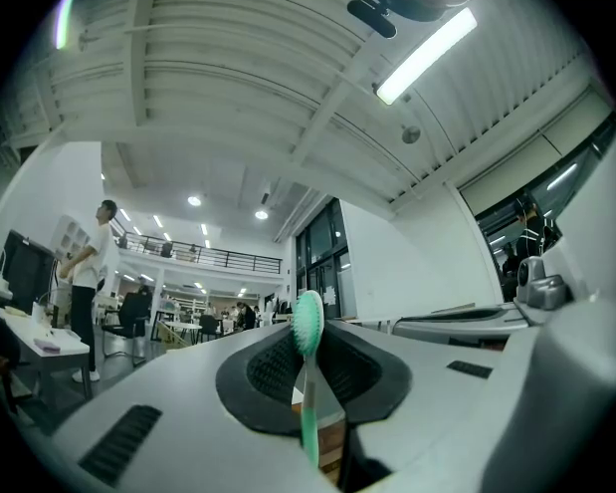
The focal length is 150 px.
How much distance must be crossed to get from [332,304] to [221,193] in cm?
587.5

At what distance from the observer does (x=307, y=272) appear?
5.540m

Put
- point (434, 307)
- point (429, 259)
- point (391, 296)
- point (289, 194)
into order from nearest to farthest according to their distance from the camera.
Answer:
point (434, 307), point (429, 259), point (391, 296), point (289, 194)

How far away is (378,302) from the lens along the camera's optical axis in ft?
7.982

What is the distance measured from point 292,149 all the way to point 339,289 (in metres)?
3.415

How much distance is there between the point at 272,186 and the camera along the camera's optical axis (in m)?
5.098

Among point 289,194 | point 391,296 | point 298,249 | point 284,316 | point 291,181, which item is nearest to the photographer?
point 391,296

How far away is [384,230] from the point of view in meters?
2.588

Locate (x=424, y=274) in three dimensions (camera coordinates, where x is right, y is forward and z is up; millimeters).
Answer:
(1690, 1846, -405)

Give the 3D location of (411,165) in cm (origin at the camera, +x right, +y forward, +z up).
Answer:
(141.5, 167.3, 110.7)

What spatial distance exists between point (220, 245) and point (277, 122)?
6.317m

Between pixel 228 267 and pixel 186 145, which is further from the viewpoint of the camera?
pixel 228 267

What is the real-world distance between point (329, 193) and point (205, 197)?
604.8 centimetres

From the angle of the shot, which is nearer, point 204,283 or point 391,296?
point 391,296

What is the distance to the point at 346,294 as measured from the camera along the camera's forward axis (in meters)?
3.653

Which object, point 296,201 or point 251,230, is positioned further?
point 251,230

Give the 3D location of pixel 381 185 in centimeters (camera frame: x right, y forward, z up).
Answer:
(111.3, 205.1, 92.1)

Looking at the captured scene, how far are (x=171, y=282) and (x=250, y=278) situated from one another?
3.963 m

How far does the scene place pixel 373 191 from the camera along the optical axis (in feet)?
7.181

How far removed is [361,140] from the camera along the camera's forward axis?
1.430 metres

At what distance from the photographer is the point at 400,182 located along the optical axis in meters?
1.981

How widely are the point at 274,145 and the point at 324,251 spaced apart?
378.2 cm

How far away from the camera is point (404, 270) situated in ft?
7.000
